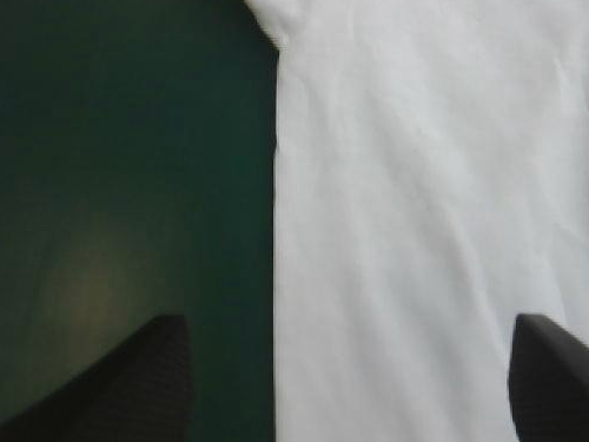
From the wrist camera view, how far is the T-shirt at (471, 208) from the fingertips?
13 cm.
